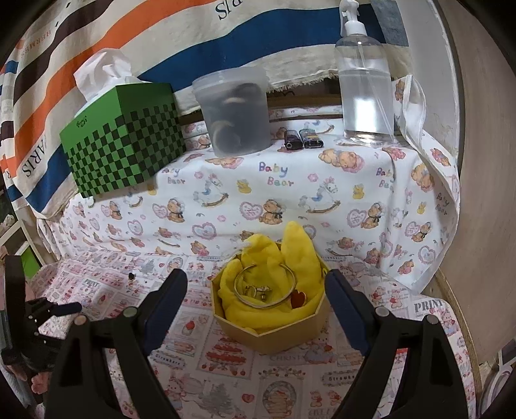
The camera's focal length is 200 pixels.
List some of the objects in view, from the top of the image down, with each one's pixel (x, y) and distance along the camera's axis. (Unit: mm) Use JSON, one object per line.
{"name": "clear pump bottle", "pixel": [366, 87], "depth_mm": 176}
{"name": "translucent plastic container", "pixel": [233, 102], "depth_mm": 192}
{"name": "green checkered tissue box", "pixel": [129, 133], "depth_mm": 185}
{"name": "black toy car", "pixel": [310, 138], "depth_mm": 211}
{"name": "yellow cloth", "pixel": [297, 252], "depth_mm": 208}
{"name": "red heart pendant", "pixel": [298, 299], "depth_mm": 178}
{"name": "yellow octagonal box", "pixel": [284, 338], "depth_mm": 142}

